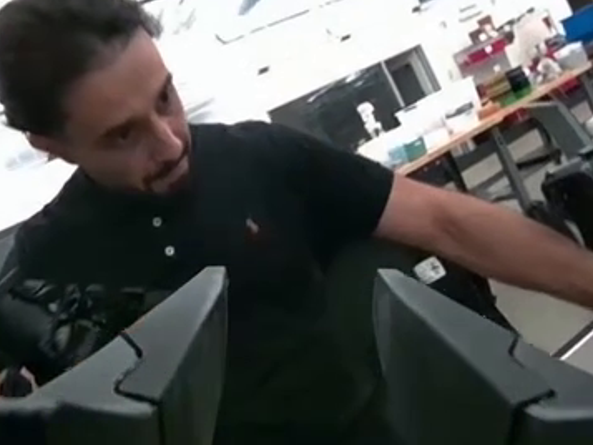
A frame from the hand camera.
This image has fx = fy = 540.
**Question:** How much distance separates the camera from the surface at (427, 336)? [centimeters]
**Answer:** 8.3

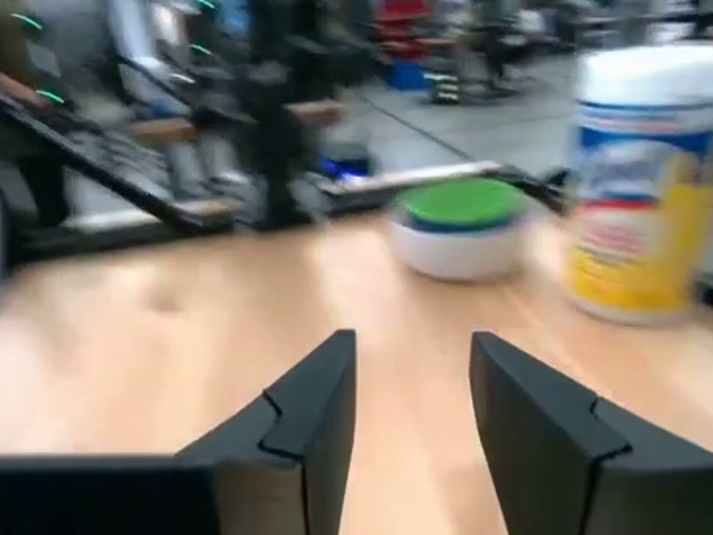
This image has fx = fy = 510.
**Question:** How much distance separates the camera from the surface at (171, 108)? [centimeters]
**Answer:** 208.3

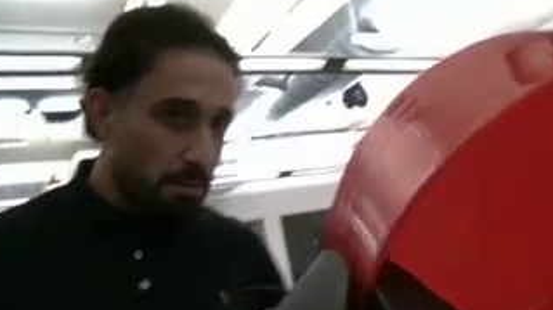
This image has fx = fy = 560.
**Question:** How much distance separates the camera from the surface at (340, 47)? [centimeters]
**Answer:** 367.5

